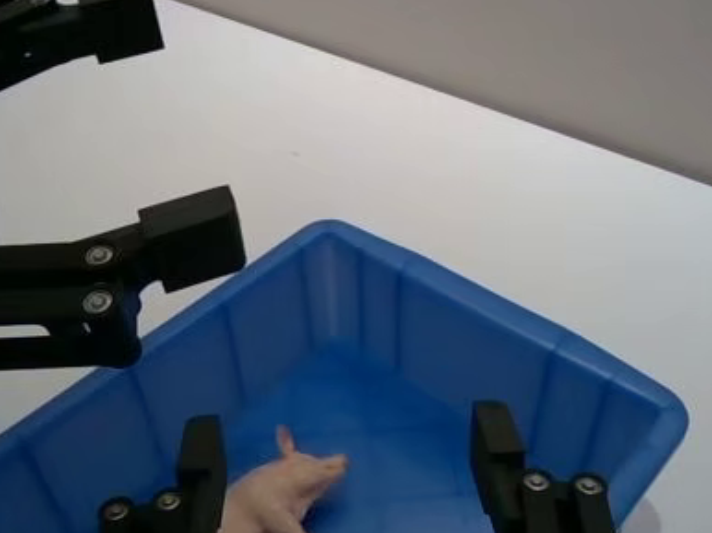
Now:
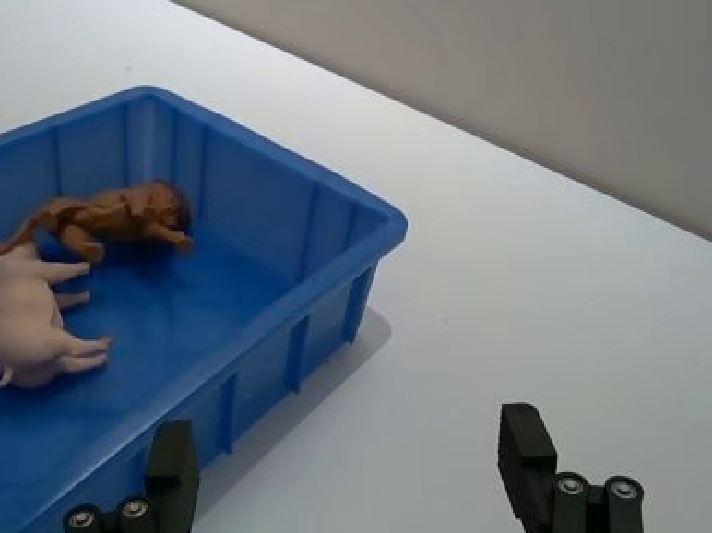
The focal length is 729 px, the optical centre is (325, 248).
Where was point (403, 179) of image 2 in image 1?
[639, 273]
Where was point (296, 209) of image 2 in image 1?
[523, 378]
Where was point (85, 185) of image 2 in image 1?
[265, 350]
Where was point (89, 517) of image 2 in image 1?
on the gripper
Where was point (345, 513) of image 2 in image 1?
out of view
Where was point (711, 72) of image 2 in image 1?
out of view
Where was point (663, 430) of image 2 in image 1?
out of view
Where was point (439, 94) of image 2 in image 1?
[669, 143]
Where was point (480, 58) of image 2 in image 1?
out of view
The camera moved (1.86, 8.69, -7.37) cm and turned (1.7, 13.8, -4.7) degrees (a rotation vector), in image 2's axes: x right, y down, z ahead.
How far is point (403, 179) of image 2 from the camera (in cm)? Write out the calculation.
Match in image 1: (639, 273)
Lens distortion: small
With the camera's turn undone = (639, 273) rotated by (-1.7, -13.8, 4.7) degrees = (444, 309)
Disparity in y = 309 - 179 = 130 px
Pixels from centre = 309 - 248 = 61 px
Depth = (focal length · move down - pixels from centre · move ahead) / disparity = (729 · 8.69 - 61 · (-7.37)) / 130 = (6335.01 - (-449.57)) / 130 = 6784.58 / 130 = 52.2 cm
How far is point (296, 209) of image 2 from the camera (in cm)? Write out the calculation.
Match in image 1: (523, 378)
Lens distortion: small
With the camera's turn undone = (523, 378) rotated by (-1.7, -13.8, 4.7) degrees = (332, 404)
Disparity in y = 404 - 209 = 195 px
Pixels from centre = 404 - 248 = 156 px
Depth = (focal length · move down - pixels from centre · move ahead) / disparity = (729 · 8.69 - 156 · (-7.37)) / 195 = (6335.01 - (-1149.72)) / 195 = 7484.73 / 195 = 38.4 cm
